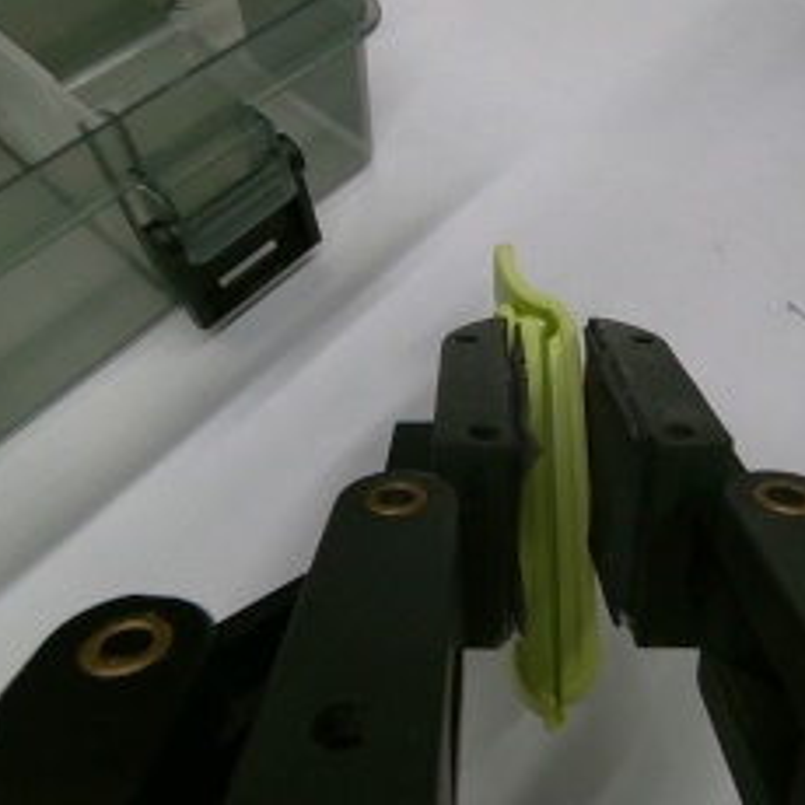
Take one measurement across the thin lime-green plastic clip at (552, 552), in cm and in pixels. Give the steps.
Actual size ~ 5.4 cm
Edges: (538, 293), (562, 723)
Size in the image = sqrt((562 - 538)**2 + (723 - 293)**2) = 431 px
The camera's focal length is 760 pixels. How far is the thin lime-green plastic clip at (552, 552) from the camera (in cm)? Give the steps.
Depth = focal length * actual size / size in the image = 760 * 5.4 / 431 = 9.5 cm
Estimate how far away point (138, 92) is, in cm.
15.9
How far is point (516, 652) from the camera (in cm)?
9.1
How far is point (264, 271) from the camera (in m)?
0.13
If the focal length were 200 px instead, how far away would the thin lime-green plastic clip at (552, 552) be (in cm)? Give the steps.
Depth = focal length * actual size / size in the image = 200 * 5.4 / 431 = 2.5 cm
